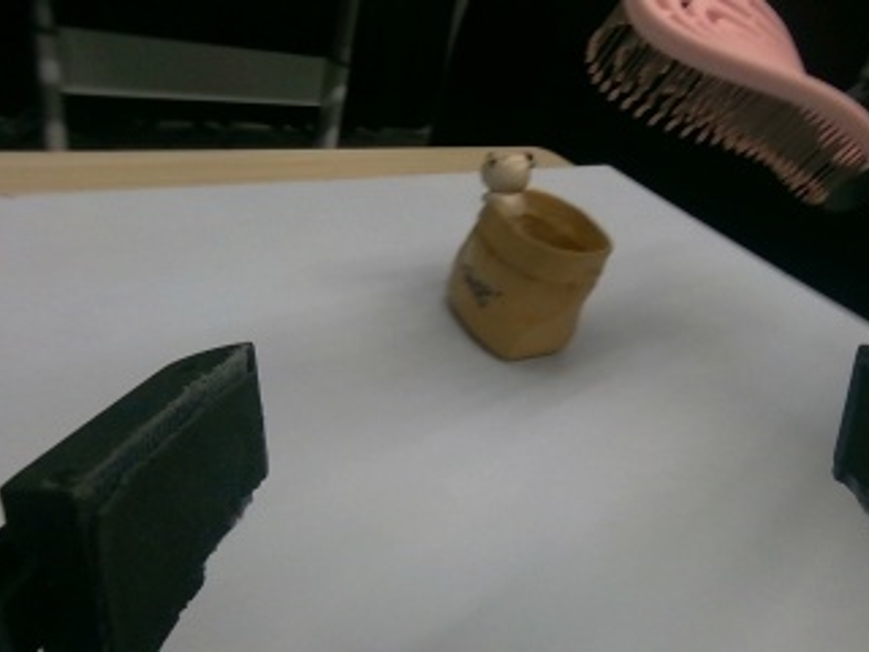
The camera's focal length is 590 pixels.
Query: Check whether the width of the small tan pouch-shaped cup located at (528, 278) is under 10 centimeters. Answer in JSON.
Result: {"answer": true}
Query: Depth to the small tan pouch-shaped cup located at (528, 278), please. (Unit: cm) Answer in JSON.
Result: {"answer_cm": 31.2}
